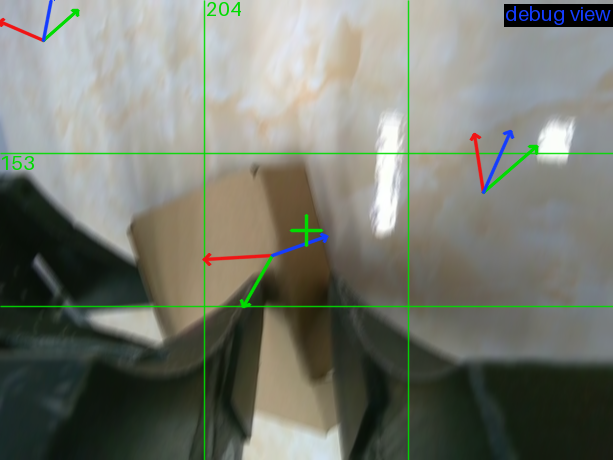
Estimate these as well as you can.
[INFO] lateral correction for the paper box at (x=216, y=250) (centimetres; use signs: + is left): +3.7
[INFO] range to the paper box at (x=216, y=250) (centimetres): 16.9
